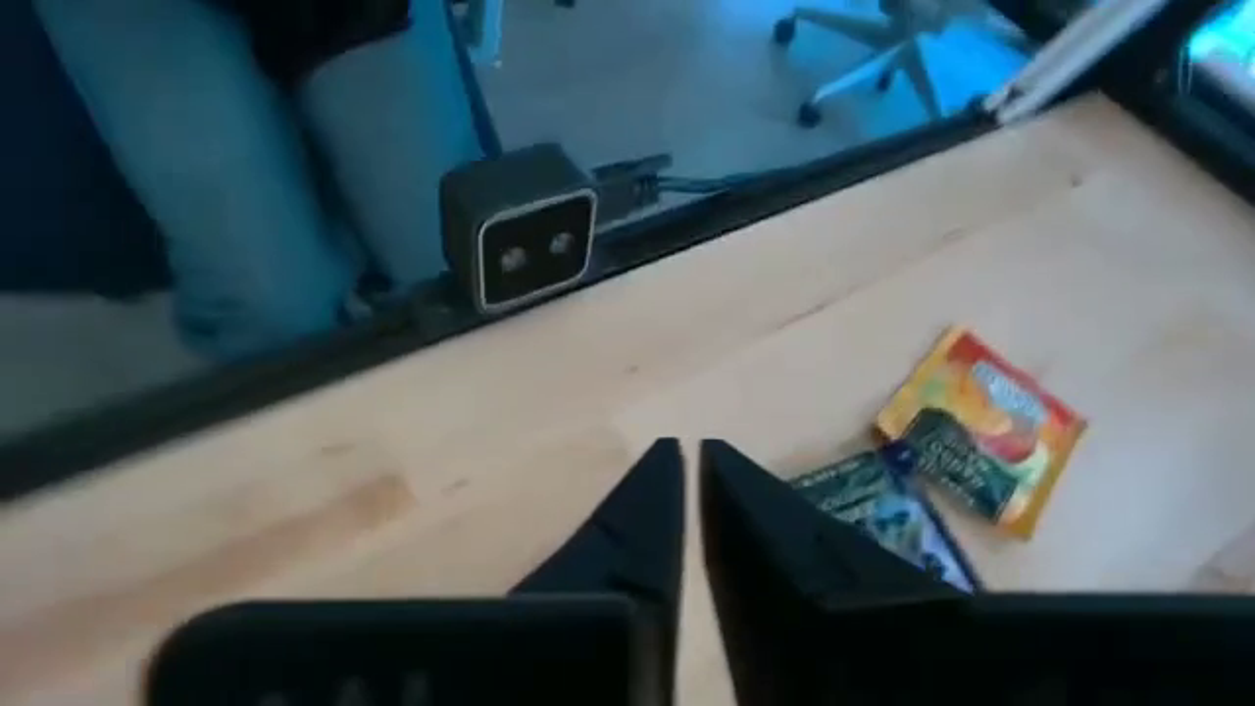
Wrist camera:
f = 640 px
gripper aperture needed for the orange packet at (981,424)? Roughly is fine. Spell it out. seven centimetres
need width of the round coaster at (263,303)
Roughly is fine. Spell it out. no round coaster in this image
